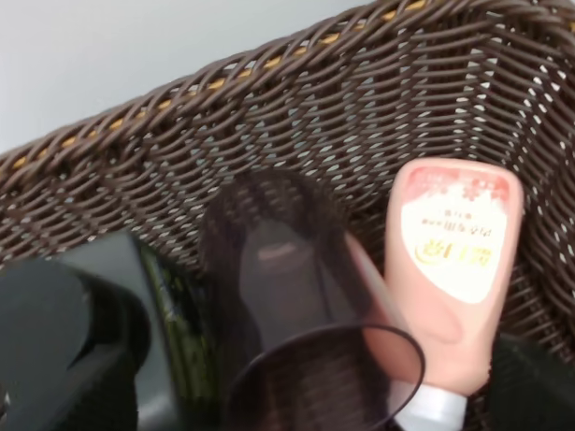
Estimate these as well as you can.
I'd like the distance from the camera to the surface at (175,292). Report lengths in cm. -> Roughly 18.6 cm.
hey which is further back, the surface at (129,205) or the surface at (132,7) -> The surface at (132,7).
For the log: distance between the surface at (4,105) and the surface at (129,205) (cm)? -> Roughly 13.5 cm.
How far is the surface at (4,105) from where the picture was taken (cm)? -> Roughly 32.5 cm.
the camera and the surface at (181,65) more than 67 cm apart? True or false? -> False.
what is distance of the surface at (40,222) to the camera
Report lengths in cm. -> Roughly 24.2 cm.
Distance of the surface at (158,132) from the lens (cm)? -> Roughly 22.2 cm.
How far apart are the surface at (40,222) and the surface at (175,292) in real space, point to point (cm)? -> Roughly 9.0 cm.
